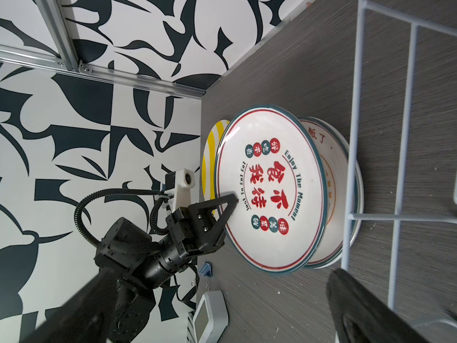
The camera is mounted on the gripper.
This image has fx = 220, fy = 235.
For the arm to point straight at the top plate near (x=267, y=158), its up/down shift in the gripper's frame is 5 centimetres down.
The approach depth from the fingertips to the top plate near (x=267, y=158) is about 20 centimetres.
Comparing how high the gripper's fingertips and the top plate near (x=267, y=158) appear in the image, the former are lower.
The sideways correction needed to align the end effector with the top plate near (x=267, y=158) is 5 centimetres to the right.
